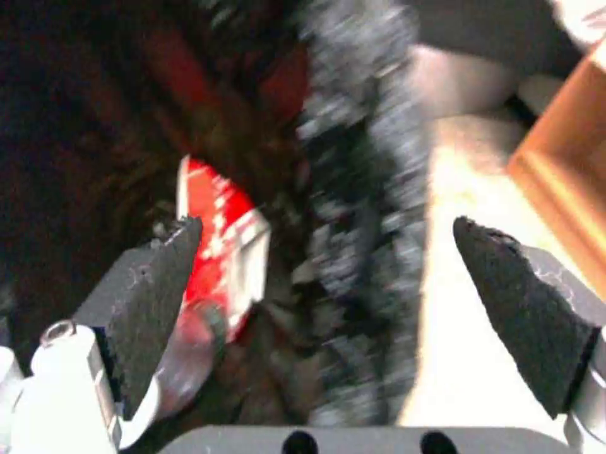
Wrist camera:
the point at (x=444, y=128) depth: 0.979 meters
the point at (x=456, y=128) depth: 1.004 meters
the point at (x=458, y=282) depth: 0.619 meters
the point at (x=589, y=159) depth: 0.970 meters
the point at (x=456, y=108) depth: 1.020 meters
